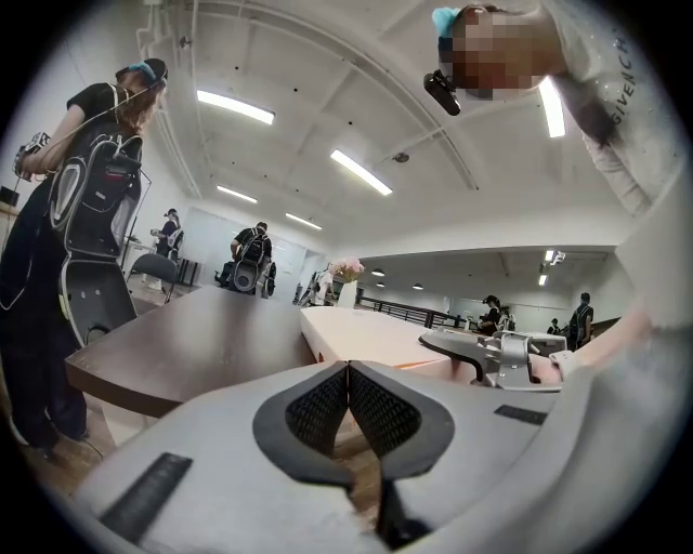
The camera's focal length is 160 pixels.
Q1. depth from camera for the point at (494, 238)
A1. 2.203 m

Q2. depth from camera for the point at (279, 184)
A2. 4.661 m

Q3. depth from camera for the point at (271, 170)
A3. 4.010 m

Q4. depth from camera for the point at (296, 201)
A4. 5.470 m

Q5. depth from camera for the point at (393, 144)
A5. 2.487 m

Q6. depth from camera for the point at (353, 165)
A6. 2.311 m

